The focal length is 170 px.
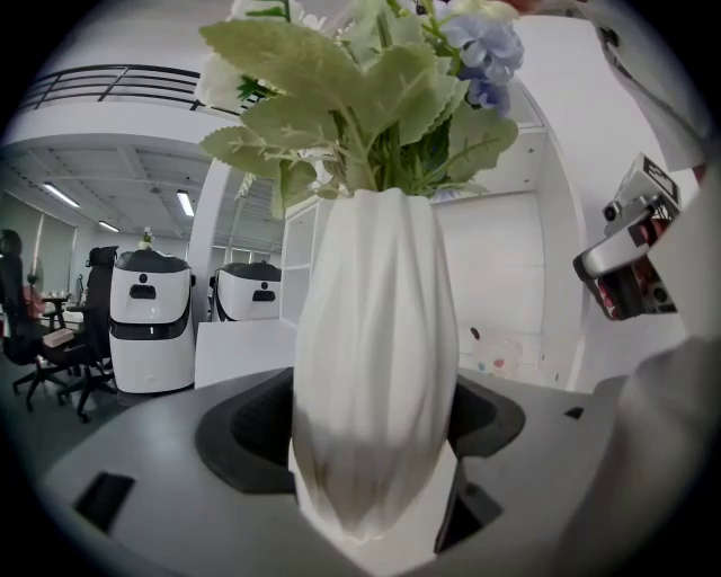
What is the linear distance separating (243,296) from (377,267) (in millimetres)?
1190

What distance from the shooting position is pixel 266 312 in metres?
1.078

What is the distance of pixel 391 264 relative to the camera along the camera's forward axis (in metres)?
0.070

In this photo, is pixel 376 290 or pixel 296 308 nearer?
pixel 376 290

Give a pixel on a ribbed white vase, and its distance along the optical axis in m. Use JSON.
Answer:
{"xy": [377, 362], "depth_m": 0.066}

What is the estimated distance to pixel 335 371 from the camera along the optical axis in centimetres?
6.9

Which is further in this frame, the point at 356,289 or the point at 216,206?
the point at 216,206

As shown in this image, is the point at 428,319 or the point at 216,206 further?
the point at 216,206

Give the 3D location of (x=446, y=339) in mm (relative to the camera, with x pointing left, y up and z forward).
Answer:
(-38, -24, 71)

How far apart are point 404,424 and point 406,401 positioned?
13 mm

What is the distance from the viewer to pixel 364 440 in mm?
62

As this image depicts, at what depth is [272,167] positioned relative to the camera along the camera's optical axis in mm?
77

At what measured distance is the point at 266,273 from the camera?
111.4 centimetres

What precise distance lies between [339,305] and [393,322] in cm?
2.4

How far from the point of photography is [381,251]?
71mm

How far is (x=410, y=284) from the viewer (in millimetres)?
68

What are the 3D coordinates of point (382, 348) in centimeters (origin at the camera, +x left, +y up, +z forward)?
(-0.8, -2.5, 6.7)

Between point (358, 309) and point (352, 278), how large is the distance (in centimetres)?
1.3
